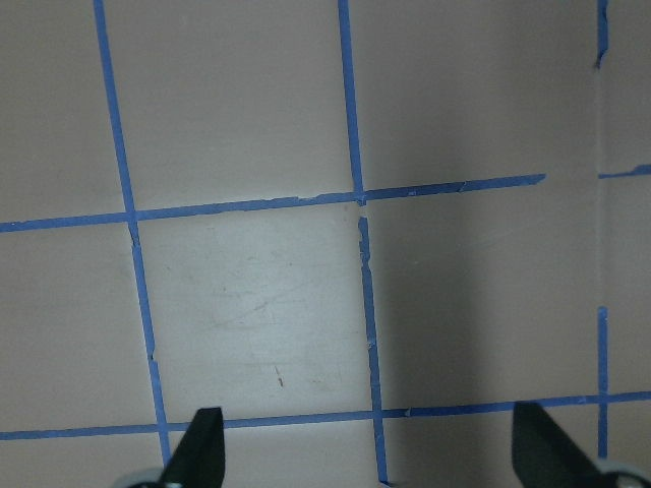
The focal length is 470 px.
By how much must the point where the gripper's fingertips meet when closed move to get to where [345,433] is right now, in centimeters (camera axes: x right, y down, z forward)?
(0.7, 15.3, 36.9)

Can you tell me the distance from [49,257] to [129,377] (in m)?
0.158

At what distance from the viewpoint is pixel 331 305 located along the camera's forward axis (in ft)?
1.667

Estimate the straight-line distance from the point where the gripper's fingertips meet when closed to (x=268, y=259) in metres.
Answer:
0.354

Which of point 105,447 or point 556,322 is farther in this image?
point 105,447

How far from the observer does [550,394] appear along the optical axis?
51.3 cm

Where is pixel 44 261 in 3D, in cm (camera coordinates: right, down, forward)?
(-31.0, 1.7, 51.4)

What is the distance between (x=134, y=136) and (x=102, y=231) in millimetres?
107

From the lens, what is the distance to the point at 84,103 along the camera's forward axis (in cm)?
48.6

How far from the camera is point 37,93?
486 mm

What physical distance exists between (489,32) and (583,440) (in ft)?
1.464

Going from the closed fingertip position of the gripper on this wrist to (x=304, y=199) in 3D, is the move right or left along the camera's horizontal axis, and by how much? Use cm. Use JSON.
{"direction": "left", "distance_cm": 3.7}

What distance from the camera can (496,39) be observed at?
461 mm

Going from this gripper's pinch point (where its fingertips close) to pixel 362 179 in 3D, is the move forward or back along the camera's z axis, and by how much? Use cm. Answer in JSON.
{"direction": "forward", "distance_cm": 32.6}

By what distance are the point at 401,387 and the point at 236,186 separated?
28.2 centimetres

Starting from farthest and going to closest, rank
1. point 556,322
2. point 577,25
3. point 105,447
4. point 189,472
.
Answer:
point 105,447
point 556,322
point 577,25
point 189,472

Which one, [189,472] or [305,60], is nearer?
[189,472]

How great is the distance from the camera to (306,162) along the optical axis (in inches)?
19.13

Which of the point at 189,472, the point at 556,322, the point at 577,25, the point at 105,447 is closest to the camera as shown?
the point at 189,472

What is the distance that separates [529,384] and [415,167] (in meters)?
0.267

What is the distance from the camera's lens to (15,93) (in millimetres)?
487

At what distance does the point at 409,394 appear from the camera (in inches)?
20.47

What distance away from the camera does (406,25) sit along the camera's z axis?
1.516 ft

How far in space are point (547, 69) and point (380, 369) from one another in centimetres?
35.1

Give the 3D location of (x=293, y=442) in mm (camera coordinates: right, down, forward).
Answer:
(-39, 223, 534)

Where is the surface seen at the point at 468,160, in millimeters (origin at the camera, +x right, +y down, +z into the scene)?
(142, -87, 479)

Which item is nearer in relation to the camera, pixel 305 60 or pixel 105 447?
pixel 305 60
